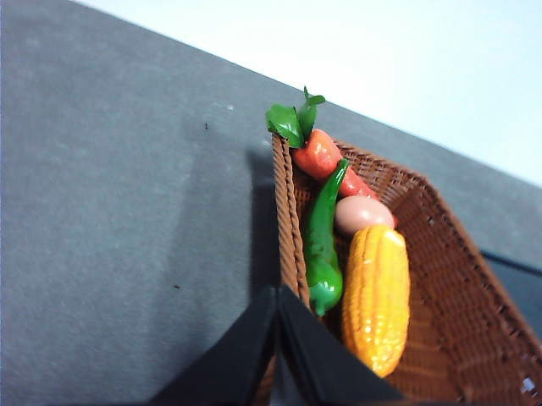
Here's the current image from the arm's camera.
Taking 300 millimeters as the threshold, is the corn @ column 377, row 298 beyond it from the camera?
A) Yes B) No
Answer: B)
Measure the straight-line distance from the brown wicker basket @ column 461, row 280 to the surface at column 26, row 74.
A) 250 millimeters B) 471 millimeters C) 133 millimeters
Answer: B)
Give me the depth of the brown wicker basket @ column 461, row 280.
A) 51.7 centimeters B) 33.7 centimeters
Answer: B)
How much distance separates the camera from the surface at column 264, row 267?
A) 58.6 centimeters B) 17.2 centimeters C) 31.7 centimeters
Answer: C)
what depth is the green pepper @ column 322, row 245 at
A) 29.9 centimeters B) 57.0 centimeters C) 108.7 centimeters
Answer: A)
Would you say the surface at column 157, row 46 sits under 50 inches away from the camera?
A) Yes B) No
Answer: A)
